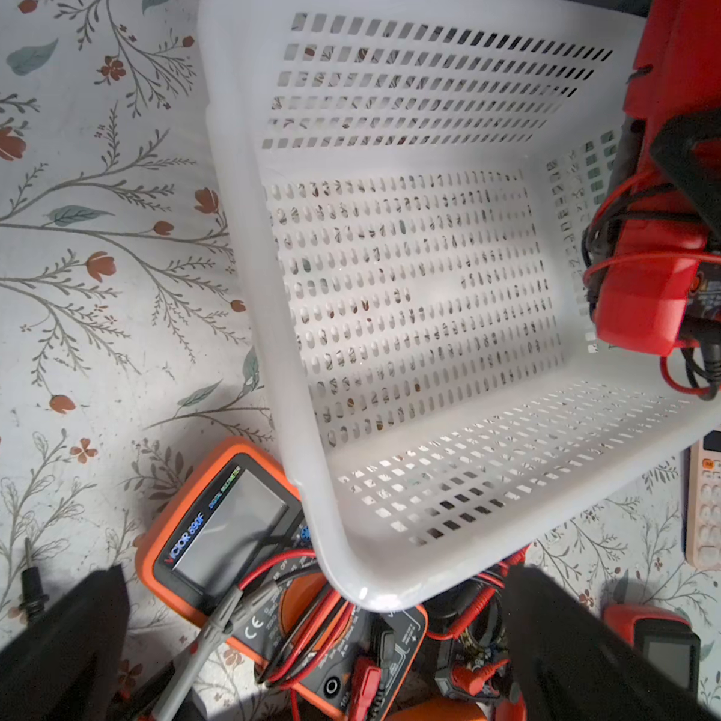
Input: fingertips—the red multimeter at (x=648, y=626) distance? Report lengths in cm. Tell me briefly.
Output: 40.7 cm, roughly.
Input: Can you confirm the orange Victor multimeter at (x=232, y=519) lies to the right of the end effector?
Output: no
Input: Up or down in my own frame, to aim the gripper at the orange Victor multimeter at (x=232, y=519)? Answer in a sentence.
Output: In the tool frame, the vertical direction toward the orange Victor multimeter at (x=232, y=519) is down.
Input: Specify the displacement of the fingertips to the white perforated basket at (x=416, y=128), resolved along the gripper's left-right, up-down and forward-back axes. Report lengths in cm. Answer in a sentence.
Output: Move the gripper 7.4 cm to the right, 9.5 cm up and 25.4 cm forward.
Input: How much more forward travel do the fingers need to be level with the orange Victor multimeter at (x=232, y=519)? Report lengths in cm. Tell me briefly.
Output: Approx. 8.8 cm.
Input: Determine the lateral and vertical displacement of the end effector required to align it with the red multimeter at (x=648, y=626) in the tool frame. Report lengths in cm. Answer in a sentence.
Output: To line the gripper up with the red multimeter at (x=648, y=626) in its own frame, it should move 28.5 cm to the right and 25.2 cm down.
